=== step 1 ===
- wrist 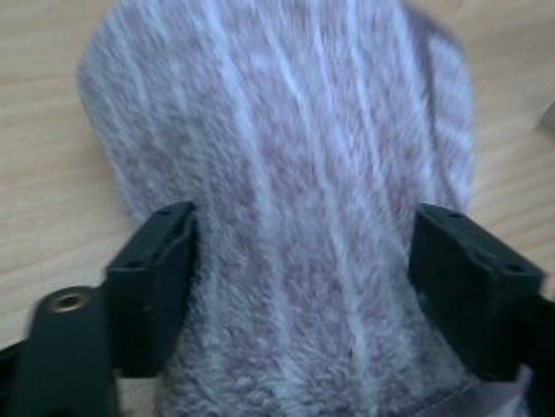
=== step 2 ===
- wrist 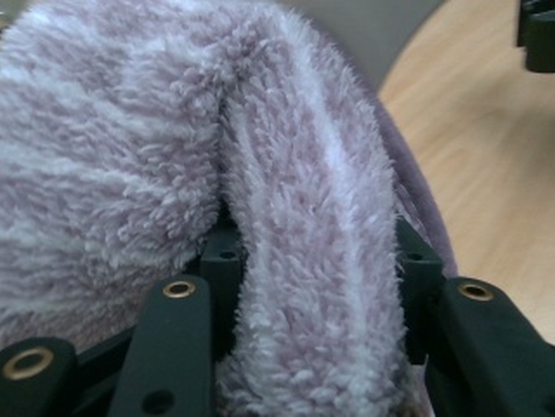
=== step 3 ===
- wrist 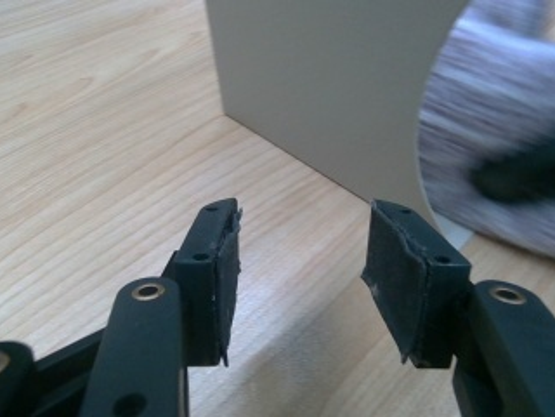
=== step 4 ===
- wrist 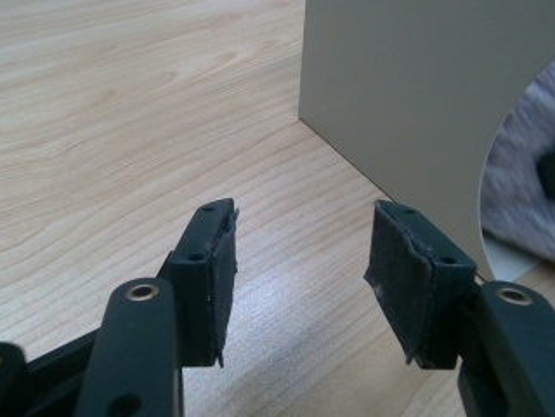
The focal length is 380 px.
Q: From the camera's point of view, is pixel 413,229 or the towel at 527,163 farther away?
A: the towel at 527,163
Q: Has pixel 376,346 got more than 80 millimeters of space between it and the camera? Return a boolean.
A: true
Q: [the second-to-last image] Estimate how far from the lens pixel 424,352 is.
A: 77 millimeters
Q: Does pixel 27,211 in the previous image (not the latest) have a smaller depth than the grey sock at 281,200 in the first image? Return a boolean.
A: false
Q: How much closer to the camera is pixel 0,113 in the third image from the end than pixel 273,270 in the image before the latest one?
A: 69 millimeters
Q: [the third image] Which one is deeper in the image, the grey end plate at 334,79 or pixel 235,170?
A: pixel 235,170
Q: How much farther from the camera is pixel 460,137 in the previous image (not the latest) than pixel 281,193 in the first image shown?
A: 43 millimeters
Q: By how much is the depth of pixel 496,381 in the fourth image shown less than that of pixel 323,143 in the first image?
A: 32 millimeters
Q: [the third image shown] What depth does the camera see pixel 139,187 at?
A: 174 millimeters
